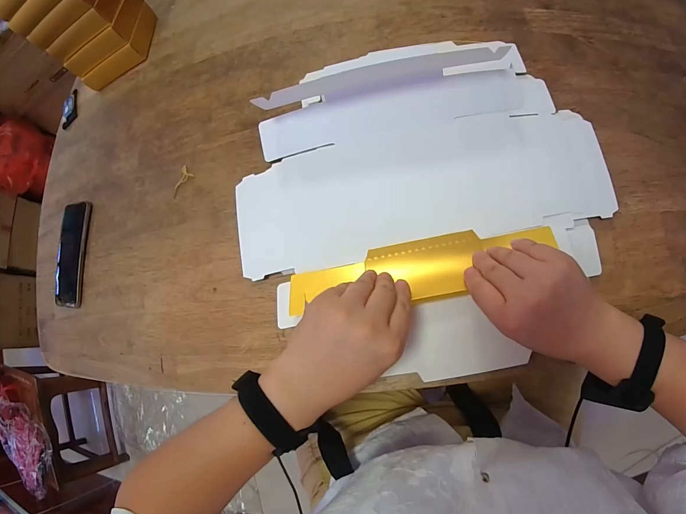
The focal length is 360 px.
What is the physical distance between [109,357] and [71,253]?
0.18 meters

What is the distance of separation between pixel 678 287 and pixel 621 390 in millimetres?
184

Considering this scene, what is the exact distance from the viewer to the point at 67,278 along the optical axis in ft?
1.45

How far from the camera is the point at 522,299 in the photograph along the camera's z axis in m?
0.23

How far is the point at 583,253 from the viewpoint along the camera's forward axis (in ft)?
0.96

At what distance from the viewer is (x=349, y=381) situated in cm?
23.7

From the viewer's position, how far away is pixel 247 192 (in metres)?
0.38

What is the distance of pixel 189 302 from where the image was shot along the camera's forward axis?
388 millimetres

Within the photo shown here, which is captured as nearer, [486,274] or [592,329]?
[592,329]

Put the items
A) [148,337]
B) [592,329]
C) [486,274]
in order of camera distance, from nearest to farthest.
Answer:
[592,329], [486,274], [148,337]

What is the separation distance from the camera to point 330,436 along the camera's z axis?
419 millimetres

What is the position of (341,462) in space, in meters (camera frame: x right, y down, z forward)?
(-0.007, 0.230, 0.359)

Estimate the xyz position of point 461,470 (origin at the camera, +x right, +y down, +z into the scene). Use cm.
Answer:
(8.9, 16.7, 23.4)

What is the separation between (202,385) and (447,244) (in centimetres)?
30.5

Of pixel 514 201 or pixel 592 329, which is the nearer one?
pixel 592 329

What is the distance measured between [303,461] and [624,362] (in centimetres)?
47.3

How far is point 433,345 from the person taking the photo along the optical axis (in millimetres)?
311

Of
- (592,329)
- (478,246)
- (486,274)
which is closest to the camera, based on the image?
(592,329)

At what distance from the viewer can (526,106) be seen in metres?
0.33

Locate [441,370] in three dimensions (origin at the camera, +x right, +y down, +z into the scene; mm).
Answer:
(89, 104, 310)

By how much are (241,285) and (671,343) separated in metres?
0.41

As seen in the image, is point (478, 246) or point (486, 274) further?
point (478, 246)

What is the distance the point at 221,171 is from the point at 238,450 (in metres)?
0.31
